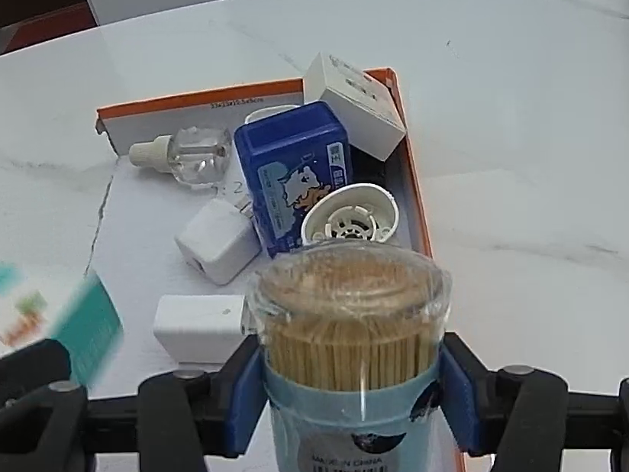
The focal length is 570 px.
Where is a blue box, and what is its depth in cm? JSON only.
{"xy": [295, 153], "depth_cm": 29.8}
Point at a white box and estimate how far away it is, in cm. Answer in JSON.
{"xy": [359, 101], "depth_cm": 33.6}
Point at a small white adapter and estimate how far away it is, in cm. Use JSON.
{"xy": [198, 328], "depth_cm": 28.6}
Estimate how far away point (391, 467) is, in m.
0.12
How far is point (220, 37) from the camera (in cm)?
54.4
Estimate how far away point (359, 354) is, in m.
0.11
